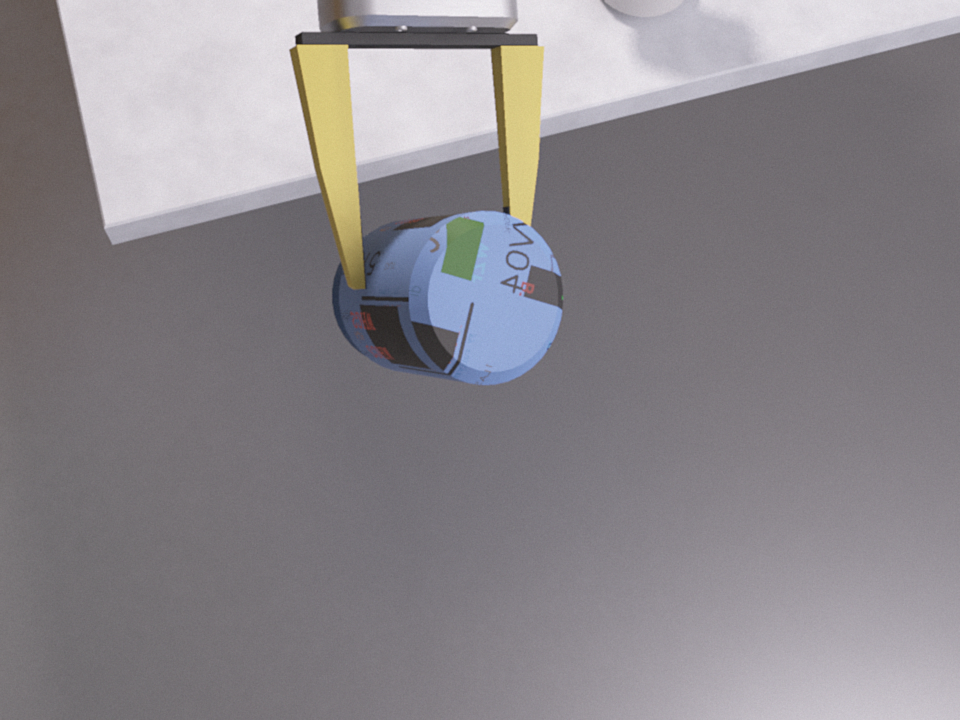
Query: How far from the camera would you say pixel <556, 473> is? Answer in a sentence.
Result: The depth is 1.8 metres.
Query: At what distance from the camera does the jar at <453, 297> appear? Tell me briefly.
Result: Depth: 0.5 metres.
Query: So how far is pixel <496, 514> from pixel <642, 2>? Tell me briefly.
Result: roughly 0.9 metres
Query: does pixel <642, 2> exceed 0.8 metres in distance from the camera
True or false?
Result: True
Query: What's the distance to pixel <671, 0> from the camera position? Tell me briefly.
Result: About 1.1 metres from the camera.
